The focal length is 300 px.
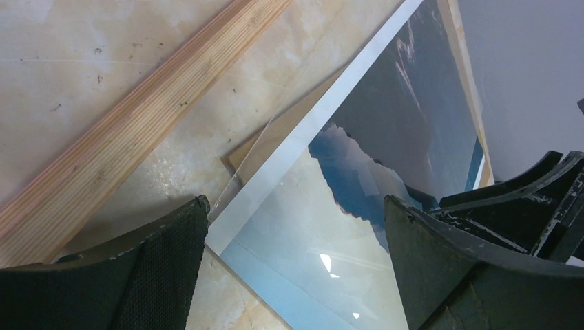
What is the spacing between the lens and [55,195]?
0.097m

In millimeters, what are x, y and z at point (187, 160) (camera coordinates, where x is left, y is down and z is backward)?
(55, -2, -148)

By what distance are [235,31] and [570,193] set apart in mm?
235

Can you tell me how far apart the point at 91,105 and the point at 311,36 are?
150mm

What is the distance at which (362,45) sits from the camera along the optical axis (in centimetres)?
25.9

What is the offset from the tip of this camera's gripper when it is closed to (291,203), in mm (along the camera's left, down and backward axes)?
(3, 5, -41)

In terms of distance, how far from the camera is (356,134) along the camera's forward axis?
0.241m

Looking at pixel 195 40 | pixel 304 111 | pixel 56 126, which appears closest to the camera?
pixel 56 126

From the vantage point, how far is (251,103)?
0.176m

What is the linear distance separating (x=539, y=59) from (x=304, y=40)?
465 millimetres

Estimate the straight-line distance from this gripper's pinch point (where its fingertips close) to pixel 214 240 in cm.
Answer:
4.7

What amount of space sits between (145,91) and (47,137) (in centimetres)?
3.9

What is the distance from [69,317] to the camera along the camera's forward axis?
0.193 ft

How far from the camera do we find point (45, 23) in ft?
0.367

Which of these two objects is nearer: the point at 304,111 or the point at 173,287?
the point at 173,287

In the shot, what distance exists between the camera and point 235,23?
5.78 inches

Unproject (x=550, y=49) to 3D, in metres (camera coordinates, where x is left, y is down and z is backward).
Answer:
(-0.389, -0.177, -0.452)

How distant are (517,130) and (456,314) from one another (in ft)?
1.925

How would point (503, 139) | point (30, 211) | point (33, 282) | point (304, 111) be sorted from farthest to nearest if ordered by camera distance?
point (503, 139), point (304, 111), point (30, 211), point (33, 282)

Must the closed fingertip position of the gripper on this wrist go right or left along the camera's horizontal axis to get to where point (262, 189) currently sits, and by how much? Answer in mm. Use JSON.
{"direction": "left", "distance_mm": 20}

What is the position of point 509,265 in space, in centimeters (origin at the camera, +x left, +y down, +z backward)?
(-4.7, 2.2, -6.5)

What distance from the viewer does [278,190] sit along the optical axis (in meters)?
0.183

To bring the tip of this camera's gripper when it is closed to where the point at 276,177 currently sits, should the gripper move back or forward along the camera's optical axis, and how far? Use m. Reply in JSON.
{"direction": "forward", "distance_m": 0.033}

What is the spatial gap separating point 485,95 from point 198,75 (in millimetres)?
565

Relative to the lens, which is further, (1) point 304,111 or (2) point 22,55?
(1) point 304,111

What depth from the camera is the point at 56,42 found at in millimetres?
114

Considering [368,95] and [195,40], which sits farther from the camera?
[368,95]
